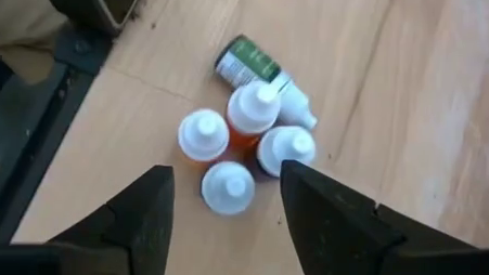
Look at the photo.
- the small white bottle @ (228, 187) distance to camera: 0.11 m
